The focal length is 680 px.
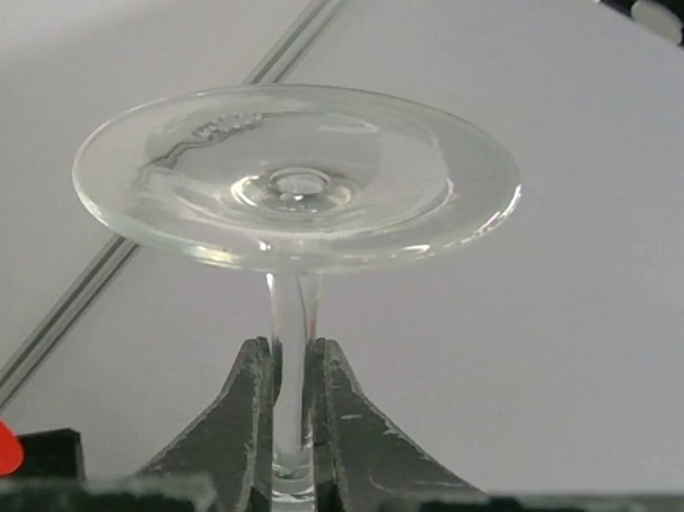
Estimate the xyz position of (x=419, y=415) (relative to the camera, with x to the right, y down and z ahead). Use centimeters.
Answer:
(8.5, 17.7, 75.3)

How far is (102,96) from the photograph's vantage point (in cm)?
74.1

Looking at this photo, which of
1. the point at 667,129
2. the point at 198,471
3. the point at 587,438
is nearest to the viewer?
the point at 198,471

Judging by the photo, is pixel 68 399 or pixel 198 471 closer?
pixel 198 471

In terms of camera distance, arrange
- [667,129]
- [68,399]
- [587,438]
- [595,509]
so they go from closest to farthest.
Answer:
1. [595,509]
2. [587,438]
3. [667,129]
4. [68,399]

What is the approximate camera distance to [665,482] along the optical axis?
0.668 m

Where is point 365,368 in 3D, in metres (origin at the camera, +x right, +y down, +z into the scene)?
(0.026, 0.130, 0.784)

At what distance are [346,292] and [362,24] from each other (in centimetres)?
35.4

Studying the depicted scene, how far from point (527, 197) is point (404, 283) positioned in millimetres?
168

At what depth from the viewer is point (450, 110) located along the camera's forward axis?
2.714 feet

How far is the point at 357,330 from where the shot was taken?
0.797 m

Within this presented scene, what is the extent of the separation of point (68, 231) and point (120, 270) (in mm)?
105

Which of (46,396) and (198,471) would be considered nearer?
(198,471)

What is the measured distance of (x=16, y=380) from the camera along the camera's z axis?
0.914 m

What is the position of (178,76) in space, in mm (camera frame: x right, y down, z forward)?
(-195, -214, 805)

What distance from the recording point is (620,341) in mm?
710

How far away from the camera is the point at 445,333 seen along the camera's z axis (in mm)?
765

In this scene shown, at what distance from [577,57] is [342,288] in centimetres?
38.0

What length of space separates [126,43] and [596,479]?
0.665m

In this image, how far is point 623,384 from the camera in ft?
2.296

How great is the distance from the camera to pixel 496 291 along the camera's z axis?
2.490ft

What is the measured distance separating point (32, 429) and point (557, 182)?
0.748 metres

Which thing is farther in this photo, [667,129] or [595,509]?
[667,129]
